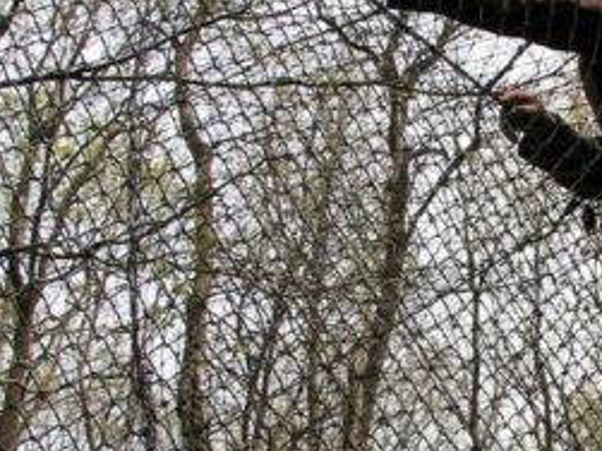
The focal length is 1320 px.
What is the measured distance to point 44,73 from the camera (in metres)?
2.12

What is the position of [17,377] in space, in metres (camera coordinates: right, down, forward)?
(-0.42, 0.23, 2.09)

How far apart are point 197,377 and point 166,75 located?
1.59ft

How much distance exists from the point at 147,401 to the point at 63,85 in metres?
0.52

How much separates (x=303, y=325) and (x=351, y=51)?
0.52 metres

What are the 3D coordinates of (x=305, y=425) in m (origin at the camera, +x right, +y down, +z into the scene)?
(0.01, 0.33, 2.19)

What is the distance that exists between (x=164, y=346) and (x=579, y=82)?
3.14ft

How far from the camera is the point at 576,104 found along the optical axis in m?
2.59

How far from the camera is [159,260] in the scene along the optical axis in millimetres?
2116

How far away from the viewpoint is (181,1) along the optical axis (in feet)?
7.51

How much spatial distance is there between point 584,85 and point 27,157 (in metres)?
1.00

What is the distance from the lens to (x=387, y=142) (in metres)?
2.43

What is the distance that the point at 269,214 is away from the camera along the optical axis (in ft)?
7.44

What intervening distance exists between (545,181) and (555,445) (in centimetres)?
49

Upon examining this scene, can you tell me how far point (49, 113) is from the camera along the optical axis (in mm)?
2257

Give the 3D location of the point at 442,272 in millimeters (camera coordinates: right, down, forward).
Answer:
(250, 82, 2339)

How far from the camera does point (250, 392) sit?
2.17m

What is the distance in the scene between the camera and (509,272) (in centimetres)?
238
